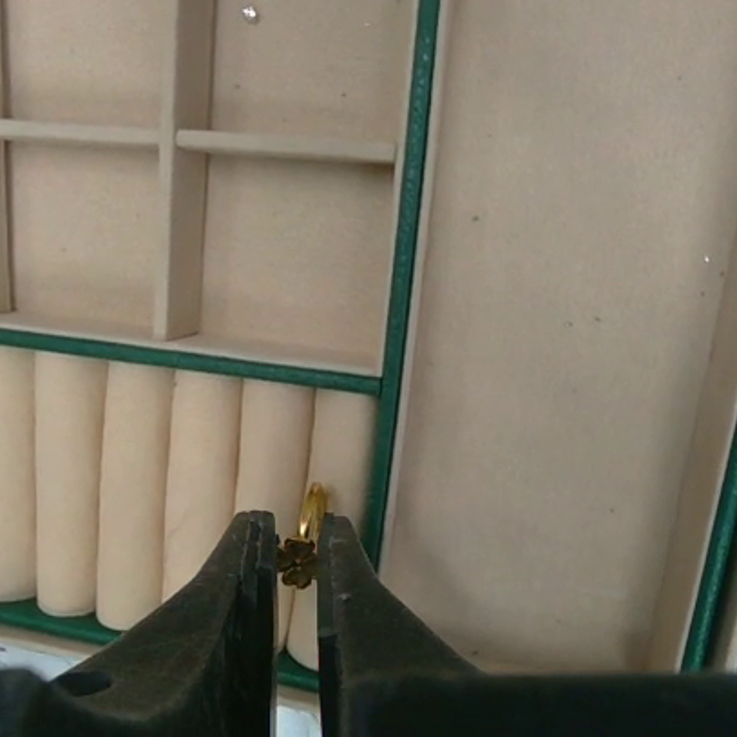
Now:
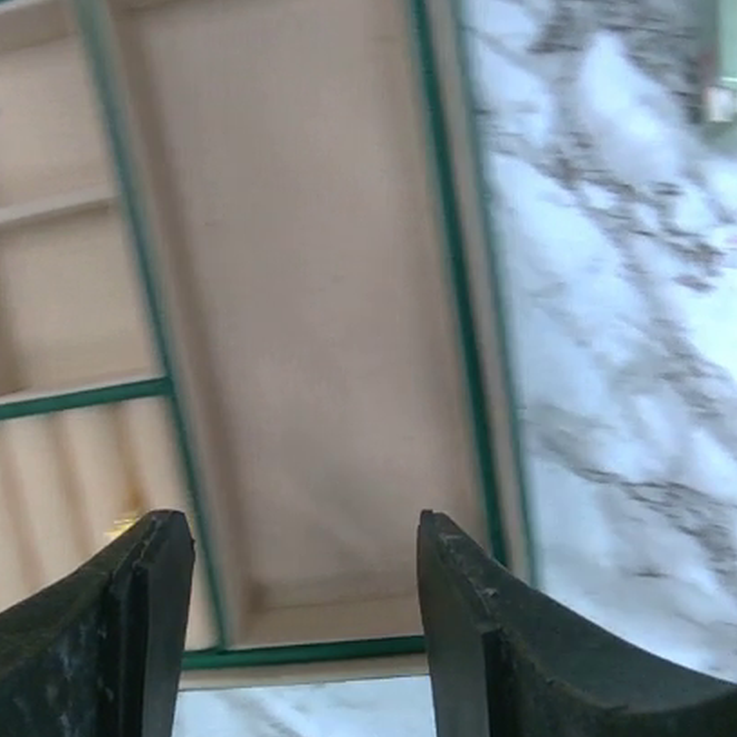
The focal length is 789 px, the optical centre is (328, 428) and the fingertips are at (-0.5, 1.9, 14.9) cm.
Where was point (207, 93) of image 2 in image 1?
[517, 71]
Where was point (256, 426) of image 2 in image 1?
[455, 453]
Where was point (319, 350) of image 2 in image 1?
[548, 390]
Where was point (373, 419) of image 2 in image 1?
[584, 479]
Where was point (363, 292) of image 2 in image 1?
[621, 342]
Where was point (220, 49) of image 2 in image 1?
[552, 25]
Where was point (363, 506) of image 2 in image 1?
[540, 564]
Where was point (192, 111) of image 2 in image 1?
[494, 86]
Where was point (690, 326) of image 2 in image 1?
out of view
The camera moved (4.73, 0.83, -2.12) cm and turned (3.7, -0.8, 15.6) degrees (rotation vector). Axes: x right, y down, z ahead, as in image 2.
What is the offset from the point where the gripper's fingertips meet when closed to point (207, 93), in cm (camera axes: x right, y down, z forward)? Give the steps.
Match in image 1: (517, 71)
Lens distortion: small
With the camera's turn undone = (517, 71) rotated by (-3.7, 0.8, -15.6) degrees = (429, 92)
Disparity in x = 429 - 207 = 222 px
Pixels from centre = 429 - 328 = 101 px
Depth = (focal length × move right - pixels from centre × move ahead) / disparity = (789 × 4.73 - 101 × (-2.12)) / 222 = (3731.97 - (-214.12)) / 222 = 3946.09 / 222 = 17.8 cm
Right of the camera = (x - centre x) × depth / focal length = (207 - 328) × 17.8 / 789 = -2.7 cm
Down from the camera = (y - centre y) × depth / focal length = (93 - 428) × 17.8 / 789 = -7.6 cm
Offset = (right, down, depth) - fingertips = (-2.7, -7.6, 17.8) - (-0.5, 1.9, 14.9) = (-2.2, -9.5, 2.9) cm
Would the fingertips close on that exact spot? no
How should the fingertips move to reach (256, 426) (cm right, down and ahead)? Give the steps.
Match in image 1: (455, 453)
Lens distortion: small
With the camera's turn undone = (455, 453) rotated by (-3.7, 0.8, -15.6) degrees = (476, 467)
Disparity in x = 476 - 256 = 220 px
Pixels from centre = 476 - 328 = 148 px
Depth = (focal length × move right - pixels from centre × move ahead) / disparity = (789 × 4.73 - 148 × (-2.12)) / 220 = (3731.97 - (-313.76)) / 220 = 4045.73 / 220 = 18.4 cm
Right of the camera = (x - centre x) × depth / focal length = (256 - 328) × 18.4 / 789 = -1.7 cm
Down from the camera = (y - centre y) × depth / focal length = (426 - 428) × 18.4 / 789 = 0.0 cm
Offset = (right, down, depth) - fingertips = (-1.7, 0.0, 18.4) - (-0.5, 1.9, 14.9) = (-1.2, -1.9, 3.5) cm
Would the fingertips close on that exact spot? no
